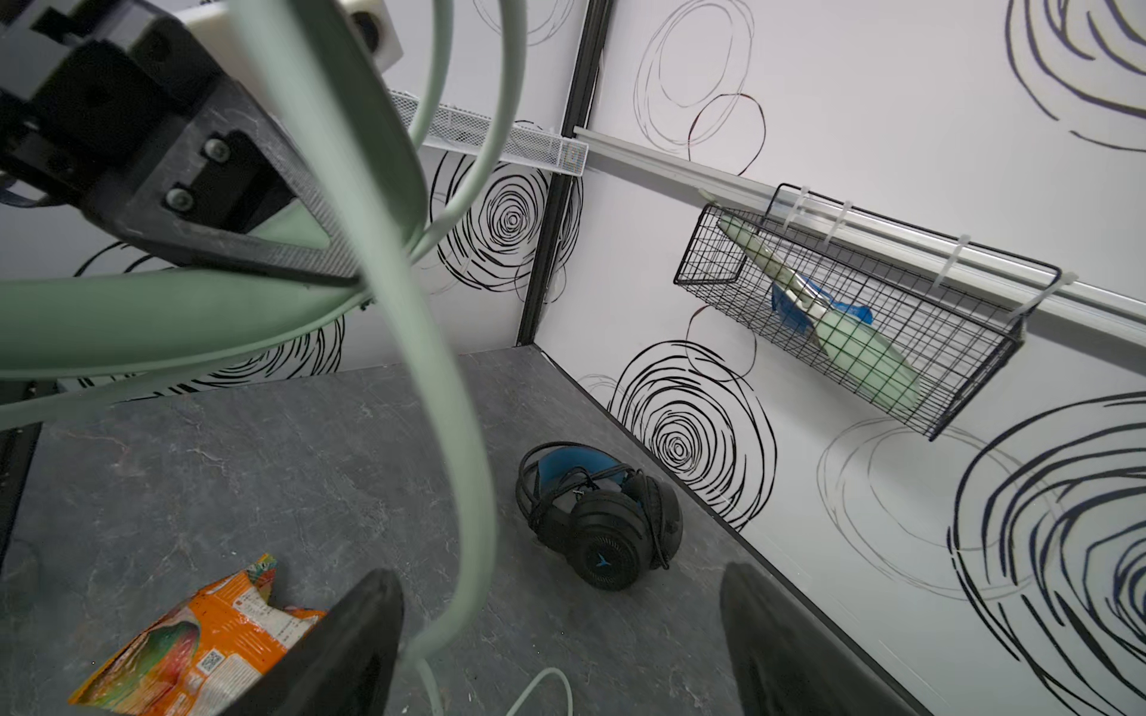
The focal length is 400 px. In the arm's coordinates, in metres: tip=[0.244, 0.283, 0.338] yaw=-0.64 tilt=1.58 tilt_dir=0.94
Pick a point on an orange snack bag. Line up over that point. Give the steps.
Orange snack bag: at (199, 645)
Spot straight below the gripper: below the picture
Error right in the picture ~ -0.193 m
Error up in the picture ~ 0.112 m
Picture right, in the arm's axes = (cos(yaw), sin(yaw)) = (cos(-0.64), sin(-0.64)) = (0.802, -0.597)
Picture up, in the arm's axes = (-sin(yaw), cos(yaw)) = (0.597, 0.802)
Move = error right * picture right + error up * picture up = -0.193 * (0.802, -0.597) + 0.112 * (0.597, 0.802) = (-0.088, 0.205) m
New position = tip + move = (0.244, 0.283) + (-0.088, 0.205) = (0.156, 0.488) m
Distance to move = sqrt((-0.088)**2 + 0.205**2) = 0.223 m
Lined up before the move (within 0.02 m)? 0.223 >= 0.02, so no
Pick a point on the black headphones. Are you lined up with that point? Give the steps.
Black headphones: at (604, 527)
Spot straight below the gripper: below the picture
Error right in the picture ~ 0.117 m
Error up in the picture ~ 0.244 m
Picture right, in the arm's axes = (cos(yaw), sin(yaw)) = (cos(-0.64), sin(-0.64)) = (0.802, -0.597)
Picture up, in the arm's axes = (-sin(yaw), cos(yaw)) = (0.597, 0.802)
Move = error right * picture right + error up * picture up = 0.117 * (0.802, -0.597) + 0.244 * (0.597, 0.802) = (0.240, 0.126) m
New position = tip + move = (0.244, 0.283) + (0.240, 0.126) = (0.484, 0.409) m
Distance to move = sqrt(0.240**2 + 0.126**2) = 0.271 m
Lined up (within 0.02 m)? 0.271 >= 0.02, so no
